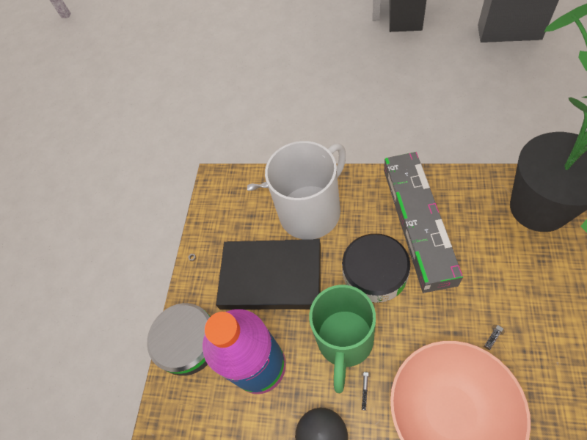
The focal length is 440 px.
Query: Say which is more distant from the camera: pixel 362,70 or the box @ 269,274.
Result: pixel 362,70
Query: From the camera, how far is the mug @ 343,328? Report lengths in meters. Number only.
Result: 0.551
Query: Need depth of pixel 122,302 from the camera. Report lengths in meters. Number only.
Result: 1.610
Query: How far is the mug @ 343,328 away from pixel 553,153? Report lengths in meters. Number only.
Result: 0.329
